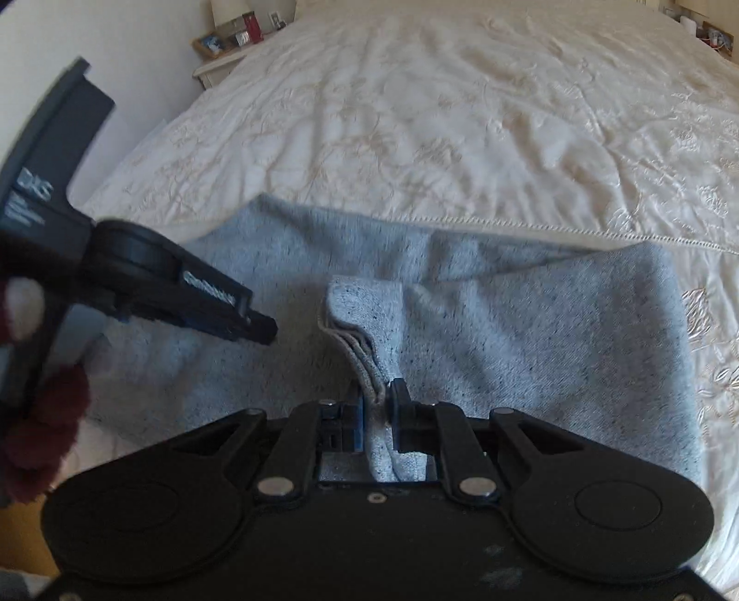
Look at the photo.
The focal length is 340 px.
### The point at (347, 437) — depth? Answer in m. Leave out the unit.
0.097

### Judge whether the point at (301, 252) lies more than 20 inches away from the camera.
No.

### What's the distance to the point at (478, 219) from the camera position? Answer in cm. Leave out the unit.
26.6

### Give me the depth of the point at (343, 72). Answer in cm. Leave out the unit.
51.5

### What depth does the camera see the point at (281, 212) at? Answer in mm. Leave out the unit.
283

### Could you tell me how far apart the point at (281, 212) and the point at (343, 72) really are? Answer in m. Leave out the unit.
0.410

